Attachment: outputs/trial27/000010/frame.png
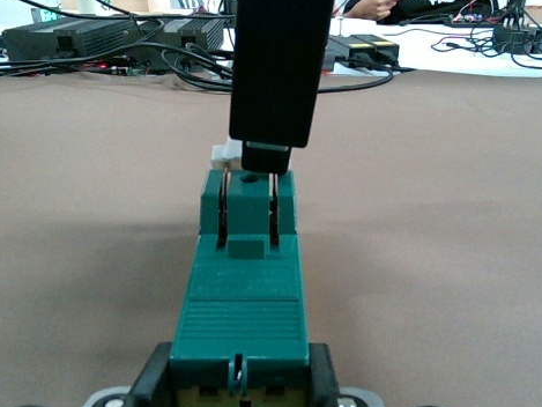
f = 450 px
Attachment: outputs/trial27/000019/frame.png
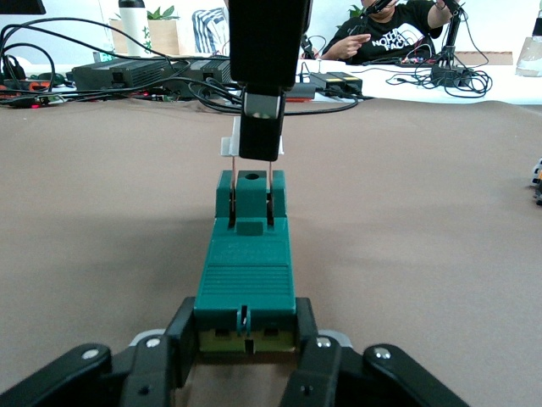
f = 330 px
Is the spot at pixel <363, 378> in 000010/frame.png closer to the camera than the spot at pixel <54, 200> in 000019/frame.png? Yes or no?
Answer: yes
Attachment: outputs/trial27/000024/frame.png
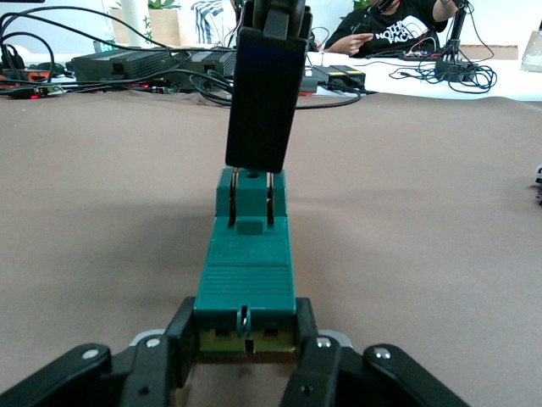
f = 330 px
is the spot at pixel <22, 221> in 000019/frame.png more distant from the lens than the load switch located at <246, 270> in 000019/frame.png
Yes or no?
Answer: yes
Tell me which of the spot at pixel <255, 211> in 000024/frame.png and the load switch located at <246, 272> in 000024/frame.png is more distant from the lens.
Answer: the spot at pixel <255, 211> in 000024/frame.png
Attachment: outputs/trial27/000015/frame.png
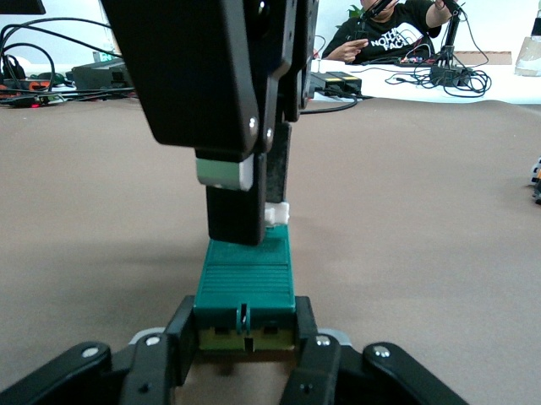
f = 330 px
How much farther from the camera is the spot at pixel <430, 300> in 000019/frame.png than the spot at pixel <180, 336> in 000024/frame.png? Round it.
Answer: 5 cm
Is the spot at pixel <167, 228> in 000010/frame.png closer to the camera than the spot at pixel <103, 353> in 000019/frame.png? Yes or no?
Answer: no
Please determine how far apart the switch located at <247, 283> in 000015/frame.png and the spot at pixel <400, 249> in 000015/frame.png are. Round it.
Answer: 12 cm
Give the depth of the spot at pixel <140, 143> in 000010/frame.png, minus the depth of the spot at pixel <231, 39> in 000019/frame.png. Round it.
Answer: 25 cm
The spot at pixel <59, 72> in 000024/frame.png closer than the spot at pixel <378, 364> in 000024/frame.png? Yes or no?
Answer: no
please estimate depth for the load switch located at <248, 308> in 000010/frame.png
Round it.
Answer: 15 cm
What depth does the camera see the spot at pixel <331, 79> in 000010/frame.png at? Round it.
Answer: 61 cm
